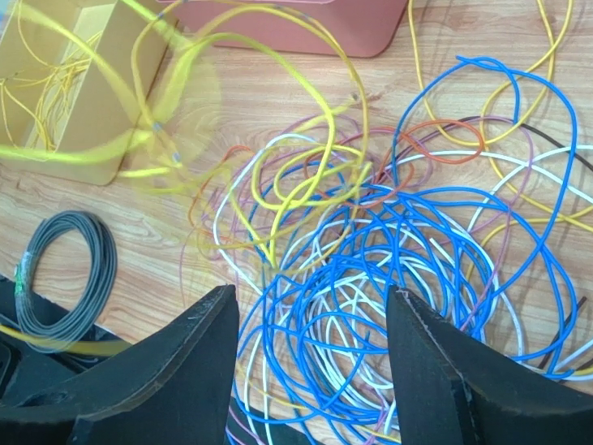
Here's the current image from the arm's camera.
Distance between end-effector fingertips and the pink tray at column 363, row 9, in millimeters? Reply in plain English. The pink tray at column 363, row 9 sits 222mm from the gripper's fingertips.
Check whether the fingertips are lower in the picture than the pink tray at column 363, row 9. Yes.
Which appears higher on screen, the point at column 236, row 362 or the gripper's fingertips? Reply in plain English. The gripper's fingertips are higher in the photo.
